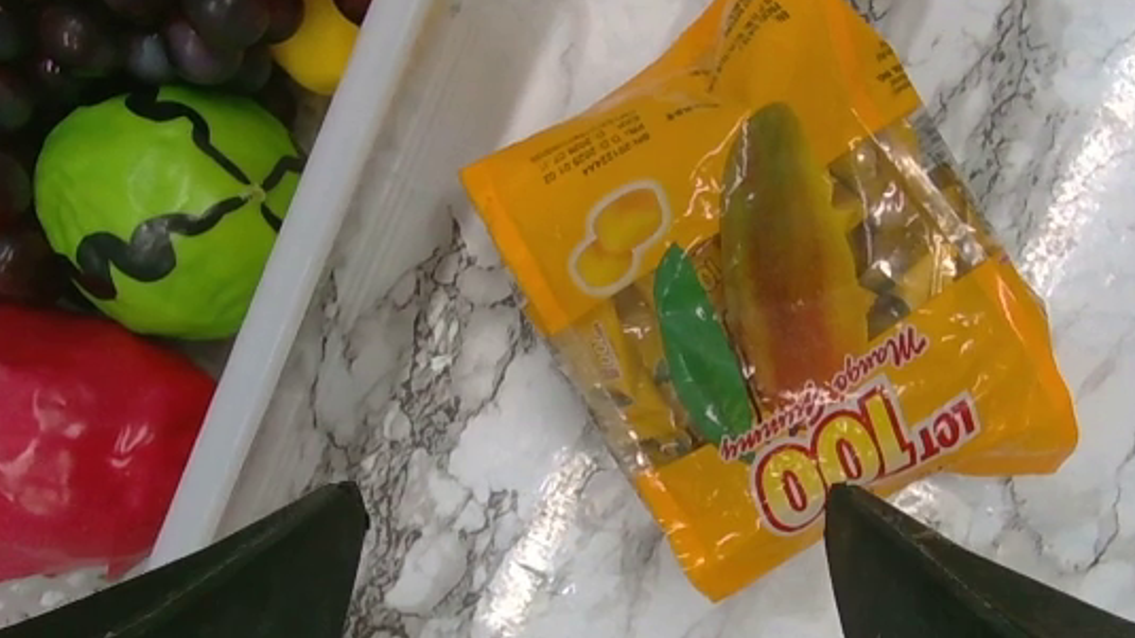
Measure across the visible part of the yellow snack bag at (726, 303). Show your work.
Actual size ≈ 13.0 cm
Opposite edges: (582, 388), (956, 170)
Size in pixels = sqrt((956 - 582)^2 + (388 - 170)^2) = 433 px
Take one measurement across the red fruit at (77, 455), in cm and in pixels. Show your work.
Actual size ≈ 7.8 cm
Opposite edges: (77, 316), (77, 566)
Size in pixels = 566 - 316 = 250 px
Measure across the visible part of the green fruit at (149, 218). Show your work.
Actual size ≈ 7.2 cm
Opposite edges: (111, 316), (199, 91)
Size in pixels = sqrt((199 - 111)^2 + (316 - 91)^2) = 242 px
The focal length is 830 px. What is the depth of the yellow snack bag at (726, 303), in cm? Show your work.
Depth = focal length * actual size / size in pixels = 830 * 13.0 / 433 = 24.9 cm
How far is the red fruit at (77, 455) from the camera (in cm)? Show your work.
Depth = focal length * actual size / size in pixels = 830 * 7.8 / 250 = 25.9 cm
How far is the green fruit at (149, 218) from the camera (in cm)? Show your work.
Depth = focal length * actual size / size in pixels = 830 * 7.2 / 242 = 24.7 cm
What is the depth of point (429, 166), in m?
0.310
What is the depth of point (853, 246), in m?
0.243
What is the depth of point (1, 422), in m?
0.233
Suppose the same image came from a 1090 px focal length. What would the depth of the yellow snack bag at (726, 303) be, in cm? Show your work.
Depth = focal length * actual size / size in pixels = 1090 * 13.0 / 433 = 32.7 cm
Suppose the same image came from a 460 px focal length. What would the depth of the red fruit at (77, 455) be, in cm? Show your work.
Depth = focal length * actual size / size in pixels = 460 * 7.8 / 250 = 14.4 cm
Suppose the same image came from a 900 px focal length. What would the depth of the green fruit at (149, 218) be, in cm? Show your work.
Depth = focal length * actual size / size in pixels = 900 * 7.2 / 242 = 26.8 cm
